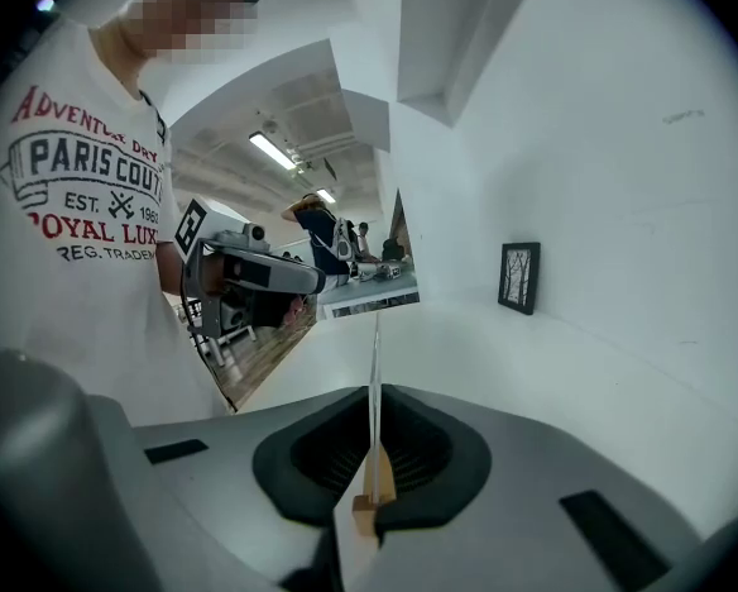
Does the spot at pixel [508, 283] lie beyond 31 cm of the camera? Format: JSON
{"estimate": true}
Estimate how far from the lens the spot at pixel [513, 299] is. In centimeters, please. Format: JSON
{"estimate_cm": 37.6}
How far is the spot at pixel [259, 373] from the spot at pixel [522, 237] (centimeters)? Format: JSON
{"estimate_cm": 246.9}
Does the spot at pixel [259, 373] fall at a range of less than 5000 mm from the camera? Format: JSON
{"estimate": true}
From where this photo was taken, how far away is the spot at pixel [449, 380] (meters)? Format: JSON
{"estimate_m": 0.251}
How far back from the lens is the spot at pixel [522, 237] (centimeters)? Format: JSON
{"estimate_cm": 34.2}
